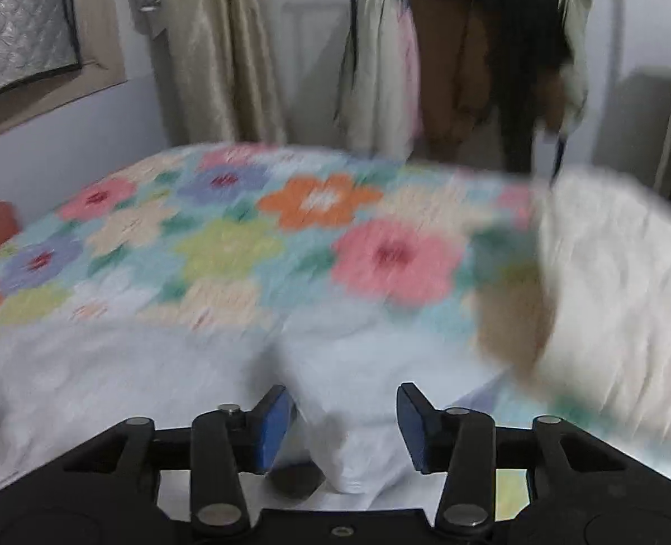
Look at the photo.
Question: distance from camera to point (215, 511)? No need to be exact. Reply in plain English.
Answer: About 6cm.

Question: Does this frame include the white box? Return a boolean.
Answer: false

Question: The bedspread at (249, 247) vs point (361, 65), which is nearer the lens? Reply in plain English.
Answer: The bedspread at (249, 247) is the nearer one.

Question: Estimate the distance from the camera to point (433, 195). No need to be exact. Reply in plain English.
Answer: 61cm from the camera.

